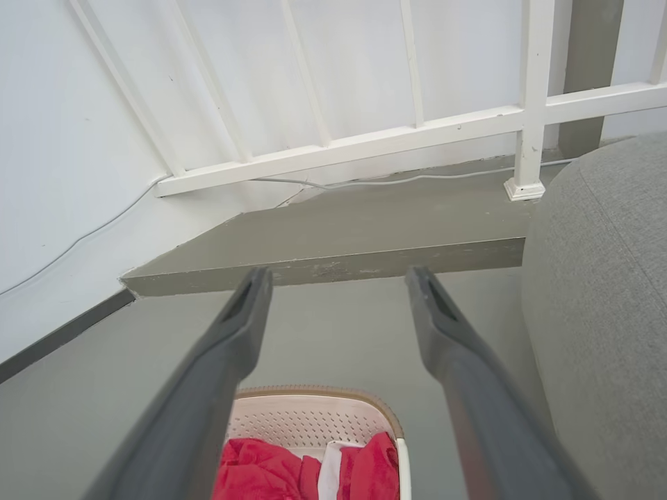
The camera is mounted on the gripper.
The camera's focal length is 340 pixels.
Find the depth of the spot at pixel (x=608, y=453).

22.5cm

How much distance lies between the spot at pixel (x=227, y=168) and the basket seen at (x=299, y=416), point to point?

57.4cm

